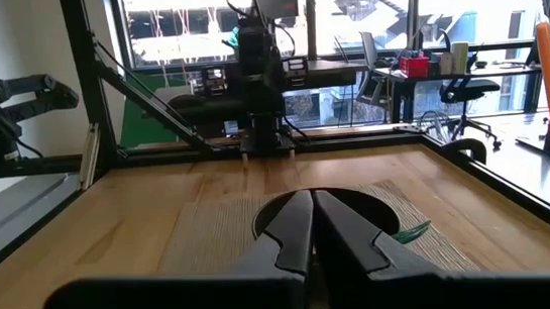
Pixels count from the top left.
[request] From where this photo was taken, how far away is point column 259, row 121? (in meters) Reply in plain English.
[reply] Its depth is about 0.74 m.
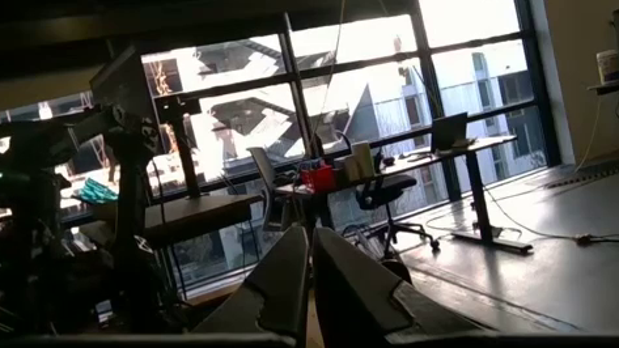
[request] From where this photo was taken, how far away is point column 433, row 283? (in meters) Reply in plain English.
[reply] Its depth is about 2.83 m.
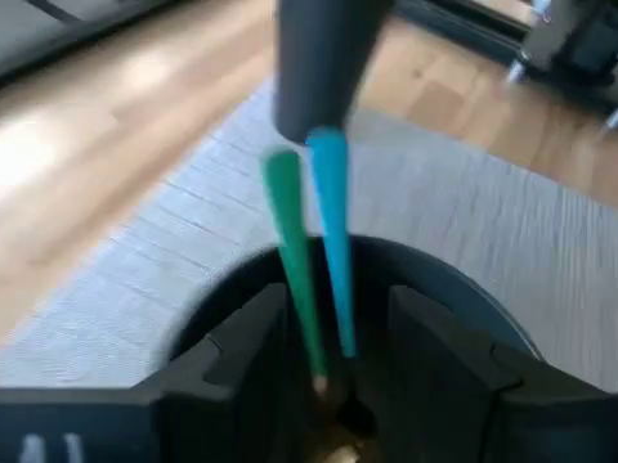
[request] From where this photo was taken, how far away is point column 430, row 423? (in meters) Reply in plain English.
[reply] Its depth is about 0.08 m.
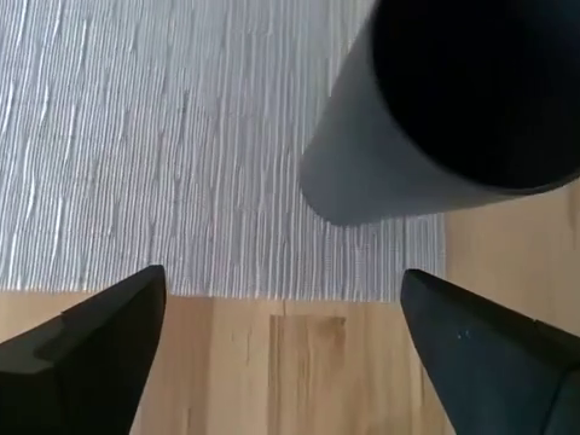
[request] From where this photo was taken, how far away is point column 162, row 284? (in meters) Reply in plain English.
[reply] Its depth is about 0.10 m.
